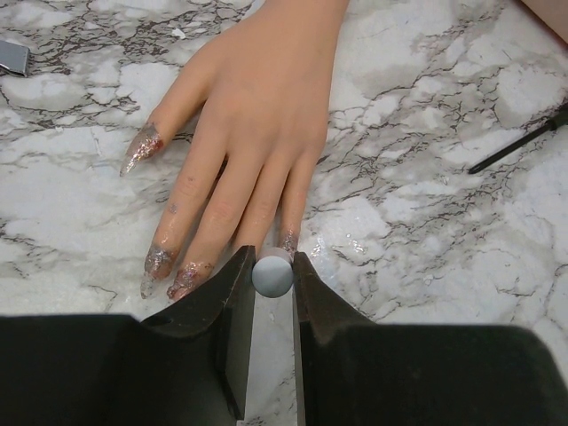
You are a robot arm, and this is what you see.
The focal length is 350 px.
What distance separates the spot at pixel (379, 81) from the camera (cm)? Tell me briefly.
Answer: Roughly 23.9 cm.
For this image, determine the depth of the spot at pixel (87, 340). Use cm. Tell me briefly.
Answer: Maybe 3.6 cm.
I want to know how far the spot at pixel (87, 340) is from the spot at pixel (307, 309). Use cm. Tell me briefly.
Answer: Straight line: 5.6 cm.
Give an estimate of the distance between the spot at pixel (20, 232) and the spot at pixel (455, 258). Use cm. Tell me briefly.
Answer: 24.3 cm
The spot at pixel (20, 232) is how far from the camera (cm)? Tell me briefly.
Answer: Around 16.8 cm.
Tell me how far into the scene the spot at pixel (90, 408) sits, measured from the camera. Use cm. Tell me briefly.
Answer: About 3.6 cm from the camera.
Judge whether the spot at pixel (323, 183) lies more than 9.9 cm away from the camera. Reply YES or NO.
Answer: YES
